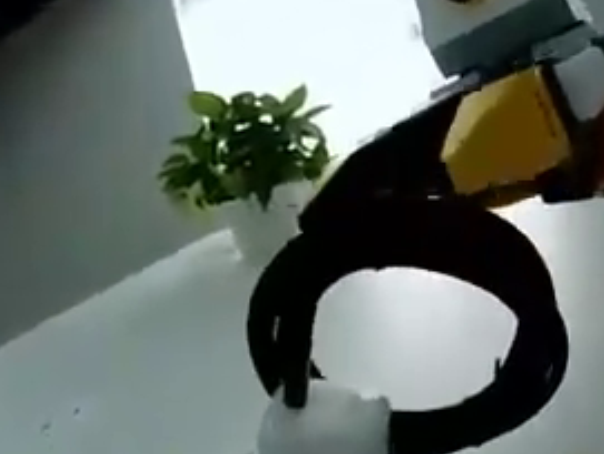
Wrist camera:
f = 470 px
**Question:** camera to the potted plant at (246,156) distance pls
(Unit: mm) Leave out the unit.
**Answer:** 908

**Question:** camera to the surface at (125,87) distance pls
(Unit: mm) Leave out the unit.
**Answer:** 2439

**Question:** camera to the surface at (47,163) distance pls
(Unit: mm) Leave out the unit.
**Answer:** 2571

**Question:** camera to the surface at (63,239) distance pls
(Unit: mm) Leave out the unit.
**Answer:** 2624

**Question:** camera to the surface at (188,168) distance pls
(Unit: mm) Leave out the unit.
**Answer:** 979

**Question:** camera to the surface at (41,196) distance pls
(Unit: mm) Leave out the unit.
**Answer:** 2610

